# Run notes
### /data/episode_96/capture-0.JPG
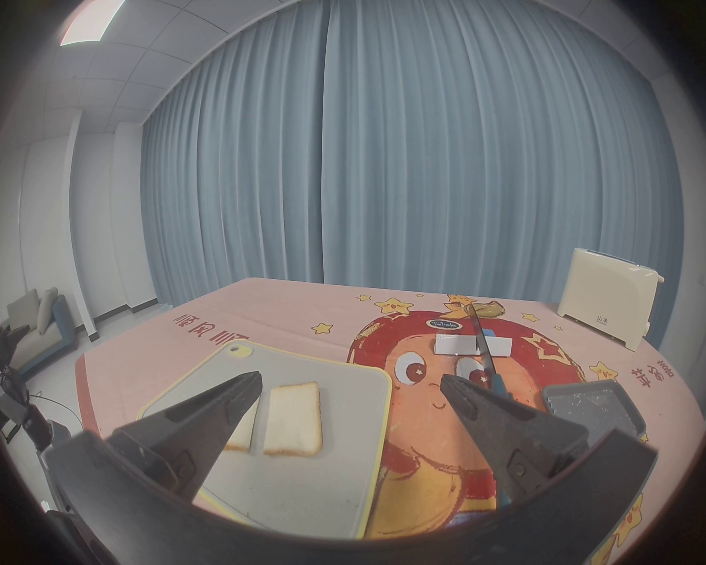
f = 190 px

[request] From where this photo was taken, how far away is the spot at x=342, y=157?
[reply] Its depth is about 889 mm.
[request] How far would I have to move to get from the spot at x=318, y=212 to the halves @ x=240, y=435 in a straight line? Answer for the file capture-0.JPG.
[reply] They're about 1031 mm apart.
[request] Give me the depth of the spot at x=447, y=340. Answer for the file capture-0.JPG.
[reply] About 246 mm.
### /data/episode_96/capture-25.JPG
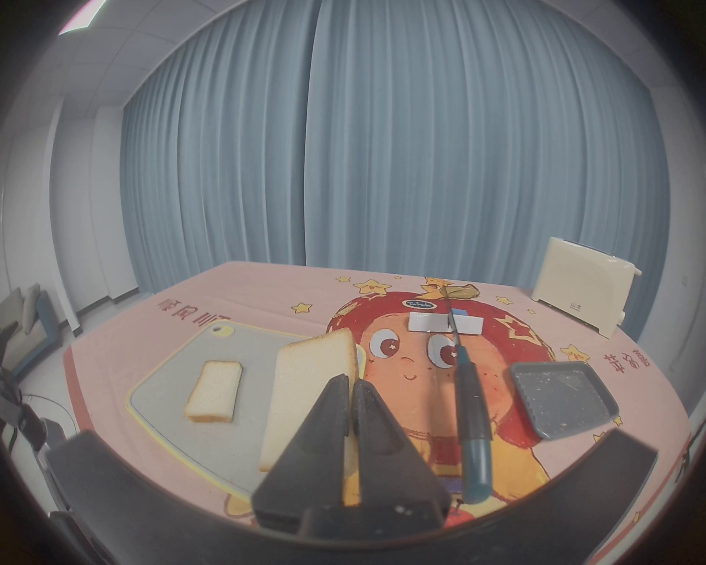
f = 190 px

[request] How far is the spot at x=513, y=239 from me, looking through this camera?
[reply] It's 812 mm away.
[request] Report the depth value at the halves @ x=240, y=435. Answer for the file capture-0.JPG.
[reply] It's roughly 131 mm from the lens.
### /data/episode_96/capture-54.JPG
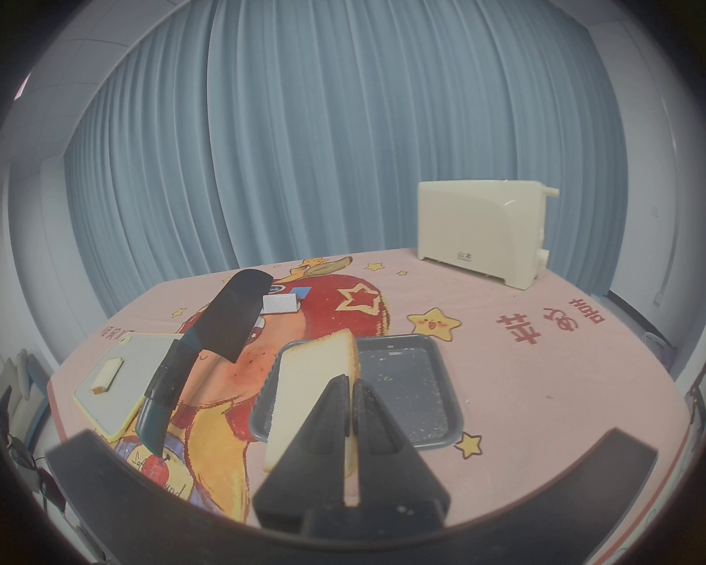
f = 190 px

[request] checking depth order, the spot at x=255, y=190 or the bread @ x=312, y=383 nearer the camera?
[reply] the bread @ x=312, y=383
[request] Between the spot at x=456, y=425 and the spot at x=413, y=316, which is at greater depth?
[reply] The spot at x=413, y=316 sits farther back.
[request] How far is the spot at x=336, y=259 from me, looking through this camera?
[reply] It's roughly 461 mm from the lens.
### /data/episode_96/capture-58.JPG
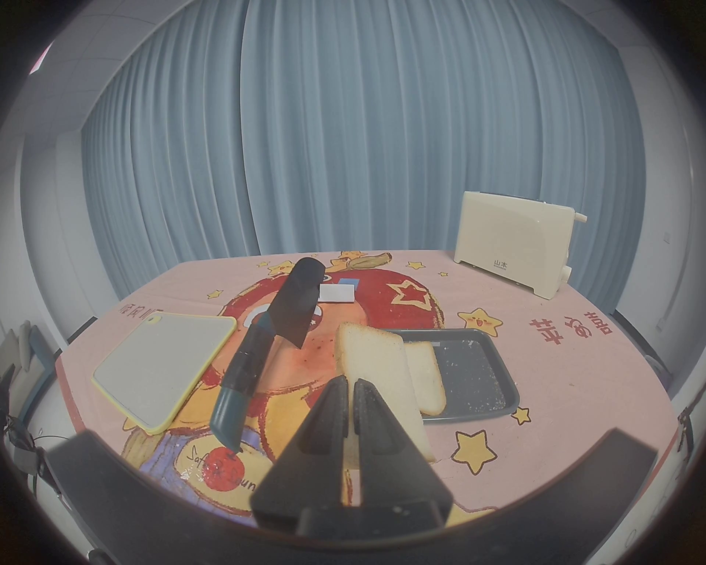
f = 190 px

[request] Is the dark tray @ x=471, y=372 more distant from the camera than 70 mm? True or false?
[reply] true
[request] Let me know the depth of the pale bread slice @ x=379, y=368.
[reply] About 98 mm.
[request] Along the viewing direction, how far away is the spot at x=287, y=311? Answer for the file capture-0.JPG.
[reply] 395 mm from the camera.
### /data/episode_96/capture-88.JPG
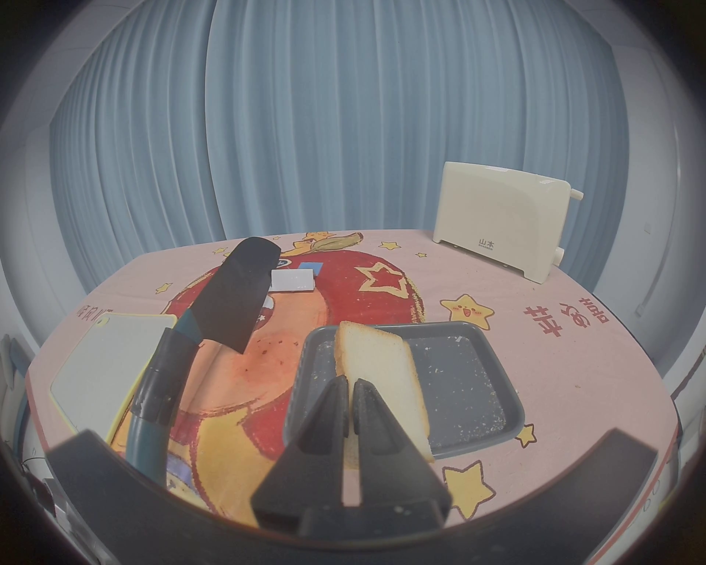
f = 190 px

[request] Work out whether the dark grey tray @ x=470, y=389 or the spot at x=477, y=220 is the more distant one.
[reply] The farther one is the spot at x=477, y=220.
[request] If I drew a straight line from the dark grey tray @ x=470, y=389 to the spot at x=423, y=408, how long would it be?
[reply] 49 mm
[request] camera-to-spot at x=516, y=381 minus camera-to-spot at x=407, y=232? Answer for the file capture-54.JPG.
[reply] Around -803 mm, I think.
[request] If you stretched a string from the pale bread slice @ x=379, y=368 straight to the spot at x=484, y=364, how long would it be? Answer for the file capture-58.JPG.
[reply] 146 mm or so.
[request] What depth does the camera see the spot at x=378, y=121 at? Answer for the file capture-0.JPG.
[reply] That's 797 mm.
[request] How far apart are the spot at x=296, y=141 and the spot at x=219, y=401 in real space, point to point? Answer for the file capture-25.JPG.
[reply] roughly 1129 mm
